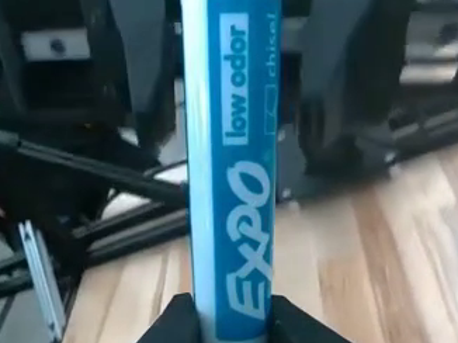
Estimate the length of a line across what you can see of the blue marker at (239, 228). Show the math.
Physical size ≈ 1.6 cm
Edges: (191, 228), (273, 228)
Size in the image = 273 − 191 = 82 px
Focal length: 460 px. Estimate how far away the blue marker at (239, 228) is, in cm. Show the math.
Distance from the camera = focal length × physical size ÷ size in the image = 460 × 1.6 ÷ 82 = 9.0 cm
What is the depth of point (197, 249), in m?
0.09
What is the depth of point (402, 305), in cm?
35.8
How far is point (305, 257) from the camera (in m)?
0.44
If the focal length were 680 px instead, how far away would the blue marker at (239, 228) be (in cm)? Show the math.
Distance from the camera = focal length × physical size ÷ size in the image = 680 × 1.6 ÷ 82 = 13.3 cm
